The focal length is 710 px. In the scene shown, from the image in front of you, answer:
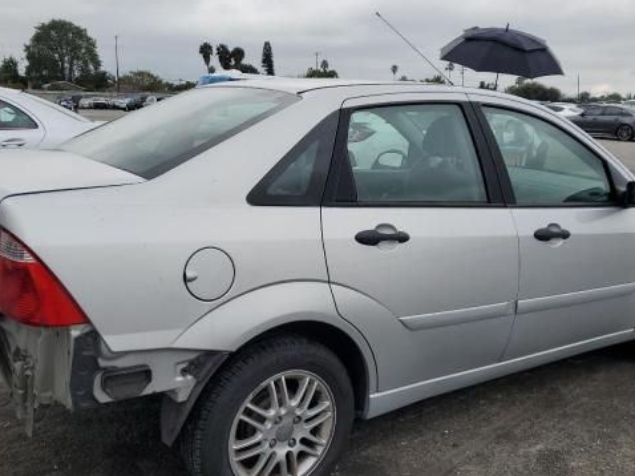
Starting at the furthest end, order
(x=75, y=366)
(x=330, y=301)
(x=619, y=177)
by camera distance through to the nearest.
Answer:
(x=619, y=177)
(x=330, y=301)
(x=75, y=366)

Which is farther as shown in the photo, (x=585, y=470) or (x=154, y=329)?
(x=585, y=470)

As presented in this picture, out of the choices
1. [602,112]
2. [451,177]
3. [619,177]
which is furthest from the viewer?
[602,112]

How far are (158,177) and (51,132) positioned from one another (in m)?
5.32

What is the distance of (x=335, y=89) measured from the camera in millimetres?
2871

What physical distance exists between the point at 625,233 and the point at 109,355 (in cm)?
264

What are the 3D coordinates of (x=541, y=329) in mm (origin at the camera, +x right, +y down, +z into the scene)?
(1056, 429, 3325)

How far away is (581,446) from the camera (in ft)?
10.4

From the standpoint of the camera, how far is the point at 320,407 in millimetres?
2670

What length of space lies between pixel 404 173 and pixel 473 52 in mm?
4966

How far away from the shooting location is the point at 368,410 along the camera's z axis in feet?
9.33

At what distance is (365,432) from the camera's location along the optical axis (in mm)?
3265

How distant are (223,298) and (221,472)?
618 mm

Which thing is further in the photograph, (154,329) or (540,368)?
(540,368)

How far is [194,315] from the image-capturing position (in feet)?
7.50

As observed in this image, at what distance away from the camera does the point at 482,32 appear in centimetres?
762

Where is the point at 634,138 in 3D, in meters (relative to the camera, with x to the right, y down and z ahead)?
(12.48, -3.90, 27.61)

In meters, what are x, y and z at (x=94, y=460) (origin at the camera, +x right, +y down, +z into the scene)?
(-0.92, 0.92, 2.96)

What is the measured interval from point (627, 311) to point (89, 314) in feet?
9.29

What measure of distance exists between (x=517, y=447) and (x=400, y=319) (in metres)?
0.91

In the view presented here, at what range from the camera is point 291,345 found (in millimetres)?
2527

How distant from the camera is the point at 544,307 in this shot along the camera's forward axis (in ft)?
10.8

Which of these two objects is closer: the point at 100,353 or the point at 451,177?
the point at 100,353
